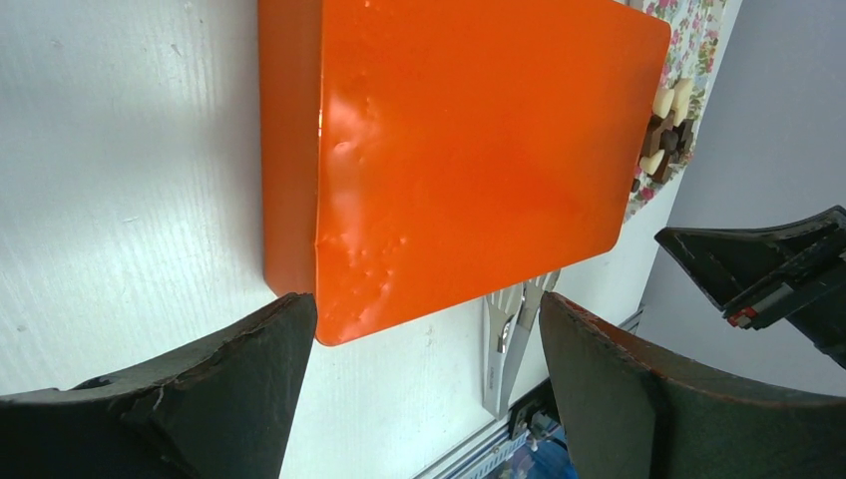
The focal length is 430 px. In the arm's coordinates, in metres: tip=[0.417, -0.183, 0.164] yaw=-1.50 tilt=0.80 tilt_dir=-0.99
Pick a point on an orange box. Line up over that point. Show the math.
Orange box: pixel (445, 192)
Going straight down, the gripper lands at: (308, 218)
Gap right in the image ≈ 0.077 m
Gap up in the image ≈ -0.003 m
Image right, in the arm's axes = (cos(yaw), sin(yaw)) = (cos(-1.50), sin(-1.50)) = (0.071, -0.997)
Image up, in the arm's axes = (-sin(yaw), cos(yaw)) = (0.997, 0.071)
Move = gap right · image right + gap up · image up = 0.077 · (0.071, -0.997) + (-0.003) · (0.997, 0.071) = (0.002, -0.077) m
New position = tip + move = (0.417, -0.183) + (0.002, -0.077) = (0.419, -0.260) m
Length of the move = √(0.002² + (-0.077)²) = 0.077 m
Lined up before the move (within 0.02 m)? 0.077 ≥ 0.02, so no
